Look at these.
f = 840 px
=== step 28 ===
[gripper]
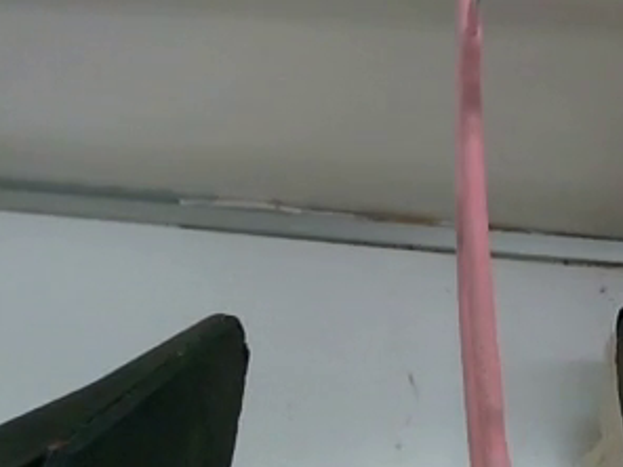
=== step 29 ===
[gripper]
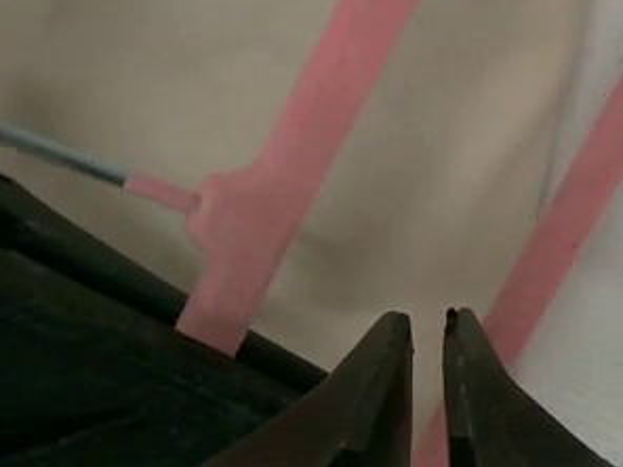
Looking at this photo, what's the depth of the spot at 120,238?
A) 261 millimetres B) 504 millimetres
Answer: A)
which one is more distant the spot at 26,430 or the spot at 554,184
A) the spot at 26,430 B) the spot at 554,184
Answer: B)
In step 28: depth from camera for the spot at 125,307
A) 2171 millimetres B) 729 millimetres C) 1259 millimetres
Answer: B)
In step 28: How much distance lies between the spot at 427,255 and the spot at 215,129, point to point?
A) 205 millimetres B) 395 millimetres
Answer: A)
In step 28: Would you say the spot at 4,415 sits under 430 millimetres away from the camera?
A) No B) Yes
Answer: A)
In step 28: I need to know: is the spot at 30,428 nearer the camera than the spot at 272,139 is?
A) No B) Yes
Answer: B)
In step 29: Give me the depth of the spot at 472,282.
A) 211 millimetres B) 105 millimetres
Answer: A)
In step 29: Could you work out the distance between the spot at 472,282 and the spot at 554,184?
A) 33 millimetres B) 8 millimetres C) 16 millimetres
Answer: A)
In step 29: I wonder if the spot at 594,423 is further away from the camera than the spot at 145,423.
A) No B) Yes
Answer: B)
